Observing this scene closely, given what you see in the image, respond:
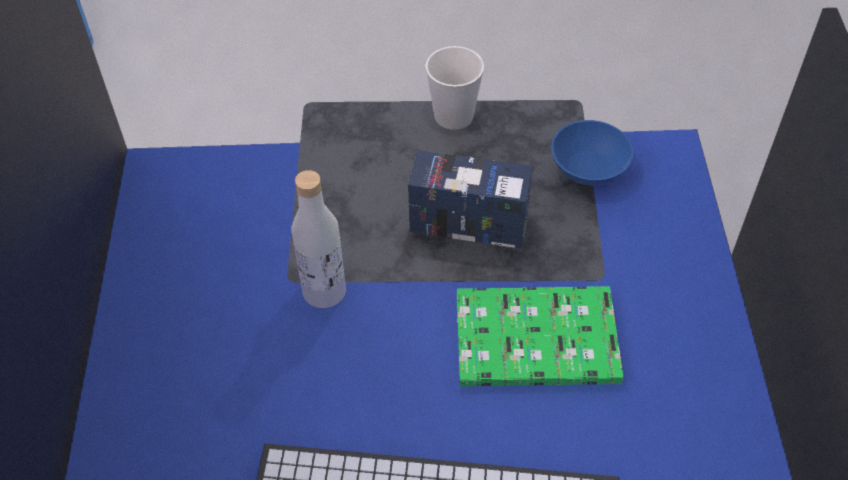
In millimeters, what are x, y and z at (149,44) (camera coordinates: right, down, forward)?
(-725, -517, 2752)

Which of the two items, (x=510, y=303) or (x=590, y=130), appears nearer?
(x=510, y=303)

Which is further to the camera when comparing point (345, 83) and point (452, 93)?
point (345, 83)

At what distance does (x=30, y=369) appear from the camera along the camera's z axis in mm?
1179

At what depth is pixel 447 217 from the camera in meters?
1.454

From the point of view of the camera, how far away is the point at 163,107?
8.555 ft

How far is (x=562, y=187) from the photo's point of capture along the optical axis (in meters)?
1.546

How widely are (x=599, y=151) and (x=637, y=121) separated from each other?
1025 mm

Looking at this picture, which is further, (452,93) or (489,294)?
(452,93)

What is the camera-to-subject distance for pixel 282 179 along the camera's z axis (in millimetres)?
1562

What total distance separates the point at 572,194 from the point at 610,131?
11.9cm

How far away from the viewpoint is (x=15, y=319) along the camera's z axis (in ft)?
3.740

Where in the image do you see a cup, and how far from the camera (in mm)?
(454, 98), 1555 mm

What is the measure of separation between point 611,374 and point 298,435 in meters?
0.404

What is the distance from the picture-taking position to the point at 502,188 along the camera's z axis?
1.409m

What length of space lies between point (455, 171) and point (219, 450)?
482 millimetres

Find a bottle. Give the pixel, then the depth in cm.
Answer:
(317,245), 130.9 cm

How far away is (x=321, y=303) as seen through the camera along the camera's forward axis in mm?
1410

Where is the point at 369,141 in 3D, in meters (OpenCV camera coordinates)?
(-0.084, -0.152, 1.607)
